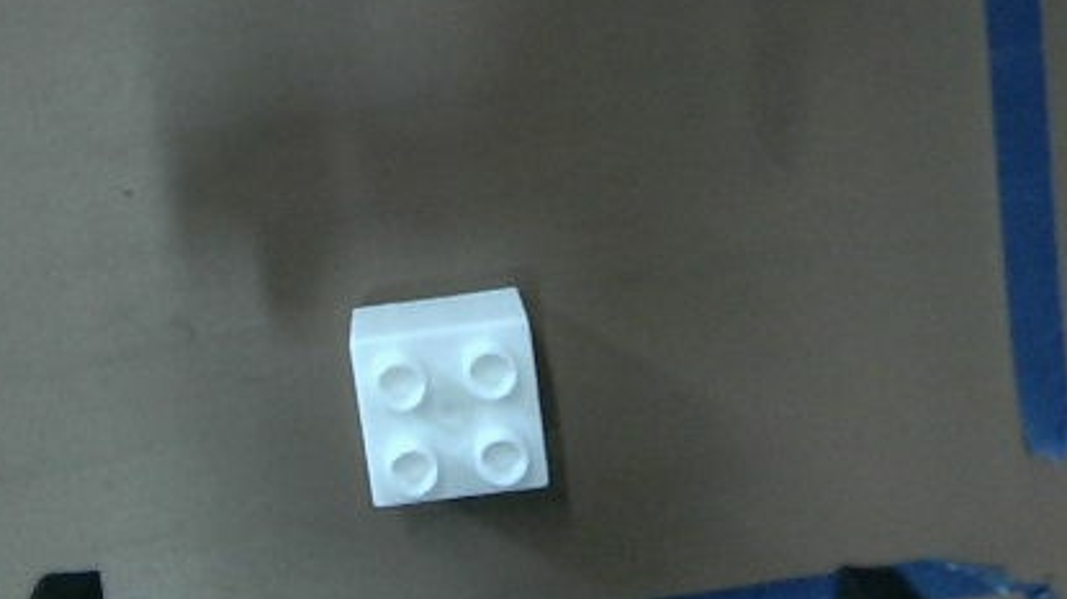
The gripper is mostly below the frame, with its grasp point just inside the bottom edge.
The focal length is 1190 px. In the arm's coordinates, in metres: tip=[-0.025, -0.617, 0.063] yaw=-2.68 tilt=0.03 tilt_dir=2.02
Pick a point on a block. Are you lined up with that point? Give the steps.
Block: pixel (446, 384)
Going straight down, the gripper lands at: (455, 444)
Offset right in the image ≈ -0.001 m
Offset up in the image ≈ 0.011 m
Image right, in the arm's axes = (cos(yaw), sin(yaw)) = (cos(-2.68), sin(-2.68)) = (-0.895, -0.445)
Image up, in the arm's axes = (-sin(yaw), cos(yaw)) = (0.445, -0.895)
Move = offset right × image right + offset up × image up = -0.001 × (-0.895, -0.445) + 0.011 × (0.445, -0.895) = (0.006, -0.009) m
Target = tip + move = (-0.025, -0.617) + (0.006, -0.009) = (-0.019, -0.626) m
Length of the move = √(0.006² + (-0.009)²) = 0.011 m
Lined up (within 0.02 m)? 0.011 < 0.02, so yes
